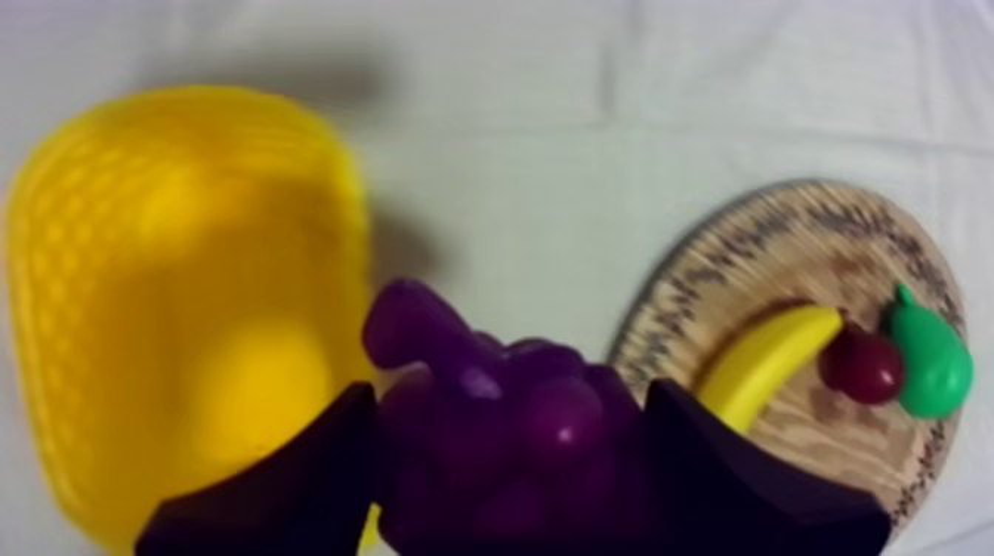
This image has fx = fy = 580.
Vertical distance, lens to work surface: 0.334 meters
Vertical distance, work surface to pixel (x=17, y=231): 0.111 meters
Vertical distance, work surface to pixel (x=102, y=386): 0.055 meters
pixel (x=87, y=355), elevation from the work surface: 0.063 meters
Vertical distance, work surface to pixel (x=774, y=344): 0.033 meters
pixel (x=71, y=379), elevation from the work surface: 0.078 meters
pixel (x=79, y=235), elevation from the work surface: 0.062 meters
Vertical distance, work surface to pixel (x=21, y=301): 0.111 meters
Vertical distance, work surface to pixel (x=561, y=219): 0.000 meters
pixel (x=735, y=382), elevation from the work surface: 0.032 meters
